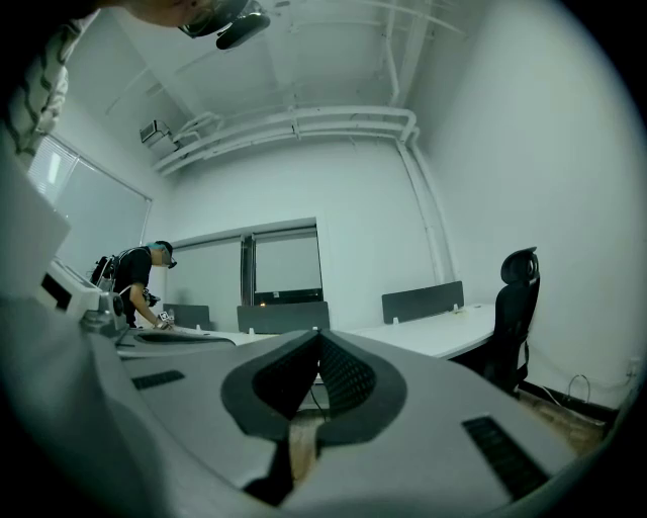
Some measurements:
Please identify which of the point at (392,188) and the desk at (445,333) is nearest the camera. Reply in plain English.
Comparing how far the point at (392,188) and the desk at (445,333) are from the camera, the nearer is the desk at (445,333).
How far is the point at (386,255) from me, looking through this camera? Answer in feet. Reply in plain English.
The camera is separated from the point at (386,255) by 4.3 ft.
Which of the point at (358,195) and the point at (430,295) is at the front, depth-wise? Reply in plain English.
The point at (358,195) and the point at (430,295) differ in depth, and the closer of them is the point at (430,295).
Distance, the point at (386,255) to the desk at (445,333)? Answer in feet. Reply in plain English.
The distance from the point at (386,255) to the desk at (445,333) is 2.6 ft.
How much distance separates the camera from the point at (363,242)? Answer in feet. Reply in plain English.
In this image, the depth of the point at (363,242) is roughly 4.5 ft.
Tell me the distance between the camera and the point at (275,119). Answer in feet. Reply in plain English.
The point at (275,119) is at a depth of 4.0 ft.
